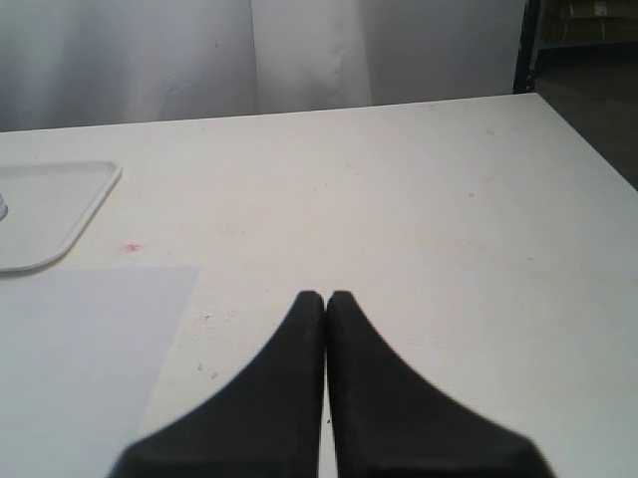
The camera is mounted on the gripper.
Operator: Can you tell me the distance from the gripper's fingers to the paper seen at [70, 368]? Use a full sentence.
Robot: The paper seen at [70, 368] lies roughly 0.279 meters from the fingertips.
